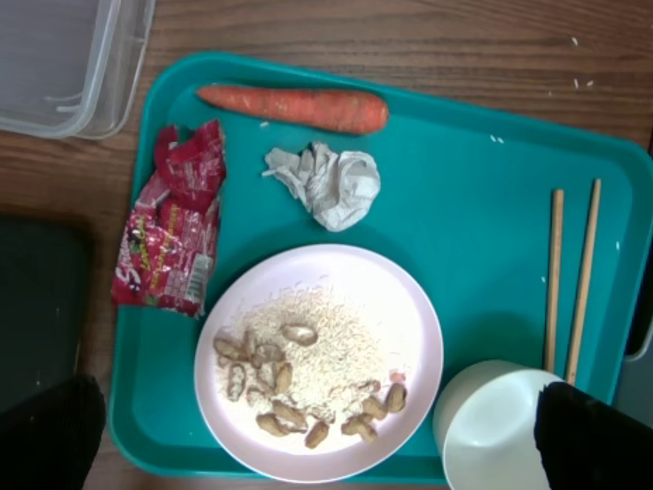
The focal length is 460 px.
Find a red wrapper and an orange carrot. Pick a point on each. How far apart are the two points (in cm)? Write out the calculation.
Red wrapper: at (169, 243), depth ≈ 30.1 cm
Orange carrot: at (346, 111), depth ≈ 30.6 cm
Gap across the image ≈ 14.7 cm
Depth gap = 30.6 − 30.1 = 0.5 cm
Straight-line distance = √(gap across the image² + depth gap²) = √(14.7² + 0.5²) = 14.7 cm
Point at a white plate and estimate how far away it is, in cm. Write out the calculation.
Pixel: (346, 267)
Edge pixels: (195, 363), (441, 363)
Span in pixels = 441 − 195 = 246 px
Real span ≈ 18.7 cm
Distance from the camera = focal length × real span / span in pixels = 460 × 18.7 / 246 = 35.0 cm
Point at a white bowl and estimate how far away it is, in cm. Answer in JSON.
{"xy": [483, 417], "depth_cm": 38.7}
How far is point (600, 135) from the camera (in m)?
0.360
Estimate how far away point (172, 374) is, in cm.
33.6
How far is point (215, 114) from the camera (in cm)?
31.5
